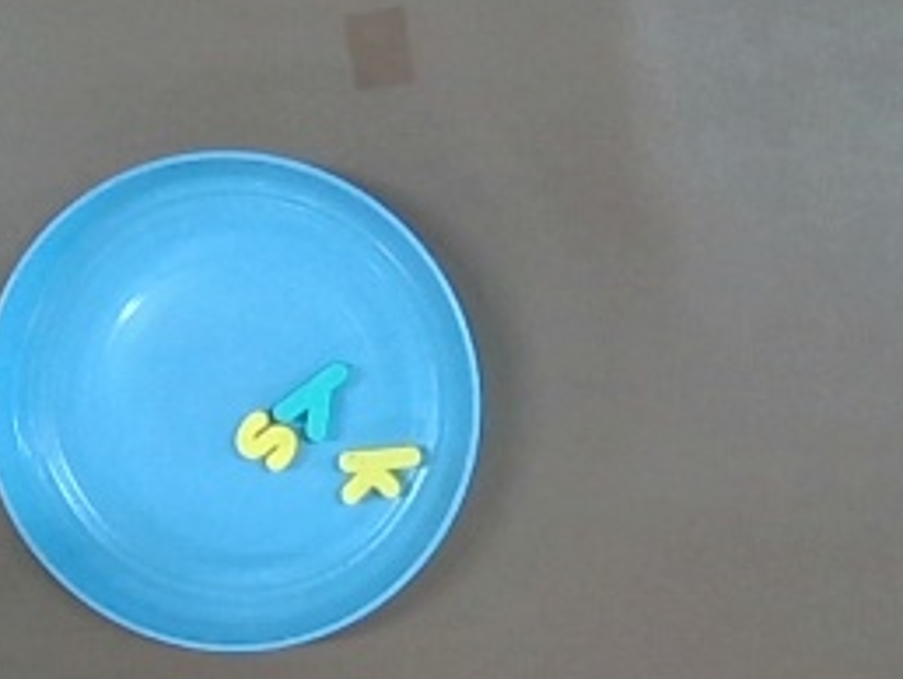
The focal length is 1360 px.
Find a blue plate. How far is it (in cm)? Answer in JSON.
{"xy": [201, 281], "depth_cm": 54.4}
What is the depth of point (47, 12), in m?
0.54
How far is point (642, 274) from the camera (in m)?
0.55
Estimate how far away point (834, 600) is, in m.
0.56
